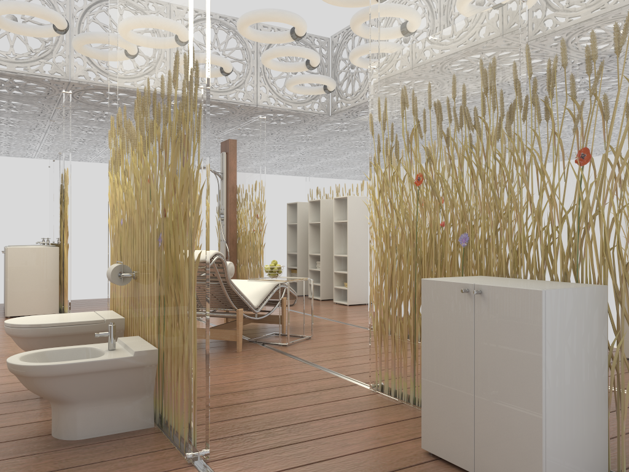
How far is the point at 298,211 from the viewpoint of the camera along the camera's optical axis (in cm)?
850

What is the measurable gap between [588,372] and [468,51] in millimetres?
1509

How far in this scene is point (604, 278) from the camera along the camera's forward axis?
77.9 inches

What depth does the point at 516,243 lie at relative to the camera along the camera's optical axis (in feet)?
7.60

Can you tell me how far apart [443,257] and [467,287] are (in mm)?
637

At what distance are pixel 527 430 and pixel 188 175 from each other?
1.55m

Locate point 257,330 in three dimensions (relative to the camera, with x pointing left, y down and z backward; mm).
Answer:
(557, 924, -5341)

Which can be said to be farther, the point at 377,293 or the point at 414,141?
the point at 377,293

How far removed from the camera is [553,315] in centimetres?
180

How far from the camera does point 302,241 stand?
8528mm

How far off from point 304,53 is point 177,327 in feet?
15.5

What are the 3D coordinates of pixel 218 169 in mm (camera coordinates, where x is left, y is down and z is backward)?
(1584, -1098, -8975)

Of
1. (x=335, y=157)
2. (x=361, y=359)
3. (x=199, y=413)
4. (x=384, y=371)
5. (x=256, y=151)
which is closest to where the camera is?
(x=199, y=413)

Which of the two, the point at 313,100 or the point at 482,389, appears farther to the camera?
the point at 313,100

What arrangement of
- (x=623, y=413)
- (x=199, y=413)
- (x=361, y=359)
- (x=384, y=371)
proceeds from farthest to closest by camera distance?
(x=361, y=359) → (x=384, y=371) → (x=199, y=413) → (x=623, y=413)

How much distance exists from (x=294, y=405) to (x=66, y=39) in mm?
5684

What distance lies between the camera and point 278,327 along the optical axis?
5.54 metres

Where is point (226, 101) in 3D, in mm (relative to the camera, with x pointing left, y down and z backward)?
(1222, -1874, -7604)

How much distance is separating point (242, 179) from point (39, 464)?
244 inches

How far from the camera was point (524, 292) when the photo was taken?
72.5 inches

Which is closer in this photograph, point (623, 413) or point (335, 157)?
point (623, 413)

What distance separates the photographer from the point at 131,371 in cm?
249

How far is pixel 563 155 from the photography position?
6.96 feet
